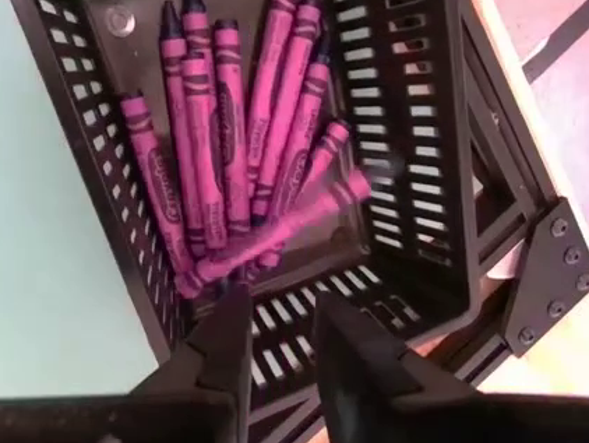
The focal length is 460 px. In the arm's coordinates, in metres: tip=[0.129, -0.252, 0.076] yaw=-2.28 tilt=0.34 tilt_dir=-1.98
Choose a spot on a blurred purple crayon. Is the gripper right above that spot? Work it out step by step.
Blurred purple crayon: pixel (272, 239)
Spot straight below the gripper: (214, 240)
Gap right in the image ≈ 0.023 m
Gap up in the image ≈ 0.000 m
Image right, in the arm's axes = (cos(yaw), sin(yaw)) = (cos(-2.28), sin(-2.28)) = (-0.651, -0.759)
Image up, in the arm's axes = (-sin(yaw), cos(yaw)) = (0.759, -0.651)
Move = gap right × image right + gap up × image up = 0.023 × (-0.651, -0.759) + 0.000 × (0.759, -0.651) = (-0.015, -0.017) m
Goal = tip + move = (0.129, -0.252) + (-0.015, -0.017) = (0.114, -0.269) m
Length of the move = √((-0.015)² + (-0.017)²) = 0.023 m
Lined up (within 0.02 m)? 0.023 ≥ 0.02, so no
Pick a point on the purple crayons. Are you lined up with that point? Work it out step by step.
Purple crayons: pixel (225, 120)
Spot straight below the gripper: (214, 240)
Gap right in the image ≈ 0.006 m
Gap up in the image ≈ 0.044 m
Image right, in the arm's axes = (cos(yaw), sin(yaw)) = (cos(-2.28), sin(-2.28)) = (-0.651, -0.759)
Image up, in the arm's axes = (-sin(yaw), cos(yaw)) = (0.759, -0.651)
Move = gap right × image right + gap up × image up = 0.006 × (-0.651, -0.759) + 0.044 × (0.759, -0.651) = (0.029, -0.033) m
Goal = tip + move = (0.129, -0.252) + (0.029, -0.033) = (0.158, -0.285) m
Length of the move = √(0.029² + (-0.033)²) = 0.044 m
Lined up (within 0.02 m)? 0.044 ≥ 0.02, so no
